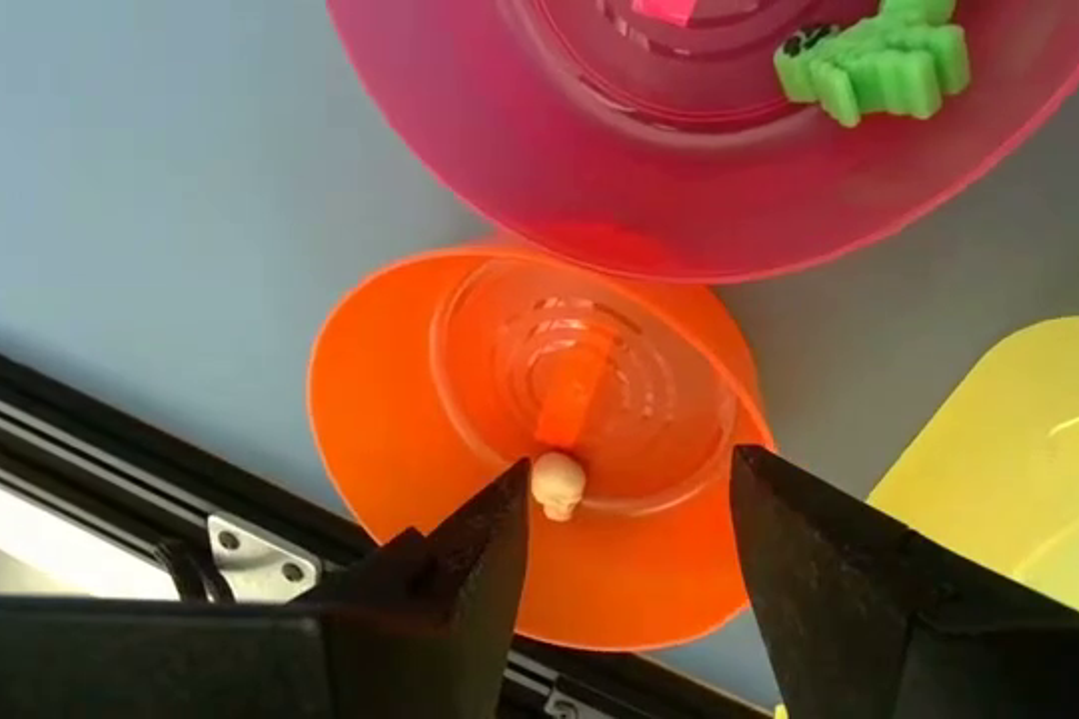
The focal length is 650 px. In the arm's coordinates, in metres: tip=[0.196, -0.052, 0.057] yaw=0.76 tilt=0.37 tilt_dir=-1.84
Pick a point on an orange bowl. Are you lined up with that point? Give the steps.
Orange bowl: pixel (532, 432)
Going straight down, the gripper lands at: (680, 308)
Error right in the image ≈ -0.043 m
Error up in the image ≈ -0.049 m
Image right, in the arm's axes = (cos(yaw), sin(yaw)) = (cos(0.76), sin(0.76)) = (0.725, 0.689)
Image up, in the arm's axes = (-sin(yaw), cos(yaw)) = (-0.689, 0.725)
Move = error right × image right + error up × image up = -0.043 × (0.725, 0.689) + (-0.049) × (-0.689, 0.725) = (0.003, -0.065) m
Goal = tip + move = (0.196, -0.052) + (0.003, -0.065) = (0.199, -0.117) m
Length of the move = √(0.003² + (-0.065)²) = 0.065 m
Lined up (within 0.02 m)? 0.065 ≥ 0.02, so no
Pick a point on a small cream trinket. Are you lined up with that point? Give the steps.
Small cream trinket: pixel (558, 482)
Going straight down, the gripper lands at: (680, 308)
Error right in the image ≈ -0.030 m
Error up in the image ≈ -0.058 m
Image right, in the arm's axes = (cos(yaw), sin(yaw)) = (cos(0.76), sin(0.76)) = (0.725, 0.689)
Image up, in the arm's axes = (-sin(yaw), cos(yaw)) = (-0.689, 0.725)
Move = error right × image right + error up × image up = -0.030 × (0.725, 0.689) + (-0.058) × (-0.689, 0.725) = (0.018, -0.063) m
Goal = tip + move = (0.196, -0.052) + (0.018, -0.063) = (0.214, -0.115) m
Length of the move = √(0.018² + (-0.063)²) = 0.066 m
Lined up (within 0.02 m)? 0.066 ≥ 0.02, so no
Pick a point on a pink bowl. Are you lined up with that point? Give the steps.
Pink bowl: pixel (750, 138)
Going straight down, the gripper lands at: (680, 308)
Error right in the image ≈ 0.012 m
Error up in the image ≈ 0.044 m
Image right, in the arm's axes = (cos(yaw), sin(yaw)) = (cos(0.76), sin(0.76)) = (0.725, 0.689)
Image up, in the arm's axes = (-sin(yaw), cos(yaw)) = (-0.689, 0.725)
Move = error right × image right + error up × image up = 0.012 × (0.725, 0.689) + 0.044 × (-0.689, 0.725) = (-0.022, 0.040) m
Goal = tip + move = (0.196, -0.052) + (-0.022, 0.040) = (0.174, -0.012) m
Length of the move = √((-0.022)² + 0.040²) = 0.046 m
Lined up (within 0.02 m)? 0.046 ≥ 0.02, so no
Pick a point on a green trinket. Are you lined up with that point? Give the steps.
Green trinket: pixel (870, 56)
Going straight down, the gripper lands at: (680, 308)
Error right in the image ≈ 0.029 m
Error up in the image ≈ 0.062 m
Image right, in the arm's axes = (cos(yaw), sin(yaw)) = (cos(0.76), sin(0.76)) = (0.725, 0.689)
Image up, in the arm's axes = (-sin(yaw), cos(yaw)) = (-0.689, 0.725)
Move = error right × image right + error up × image up = 0.029 × (0.725, 0.689) + 0.062 × (-0.689, 0.725) = (-0.022, 0.065) m
Goal = tip + move = (0.196, -0.052) + (-0.022, 0.065) = (0.174, 0.013) m
Length of the move = √((-0.022)² + 0.065²) = 0.069 m
Lined up (within 0.02 m)? 0.069 ≥ 0.02, so no
